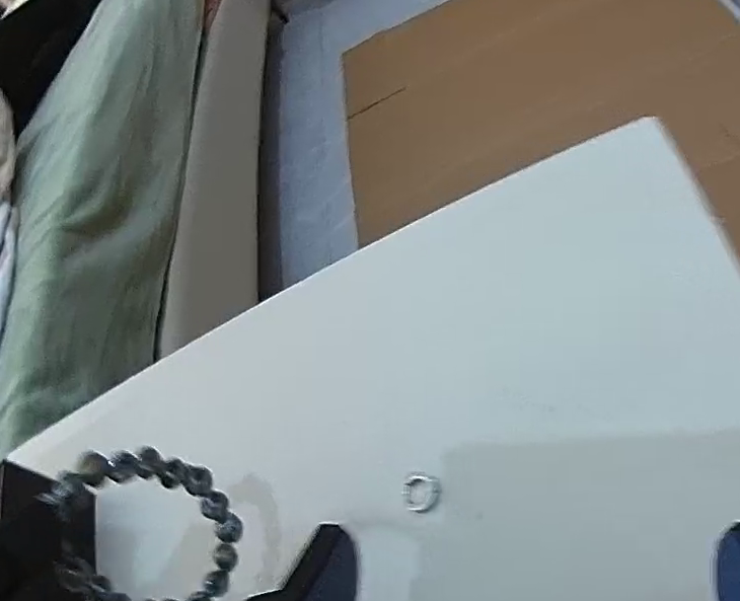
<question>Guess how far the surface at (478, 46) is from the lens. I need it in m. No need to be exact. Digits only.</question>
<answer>1.06</answer>
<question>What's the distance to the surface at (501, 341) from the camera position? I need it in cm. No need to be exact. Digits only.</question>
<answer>21</answer>
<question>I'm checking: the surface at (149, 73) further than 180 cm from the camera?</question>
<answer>No.</answer>
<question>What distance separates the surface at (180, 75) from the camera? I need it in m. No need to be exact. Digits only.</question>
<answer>0.88</answer>
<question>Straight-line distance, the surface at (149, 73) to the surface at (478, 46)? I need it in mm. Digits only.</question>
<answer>576</answer>
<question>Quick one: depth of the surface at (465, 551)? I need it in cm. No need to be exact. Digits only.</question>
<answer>18</answer>
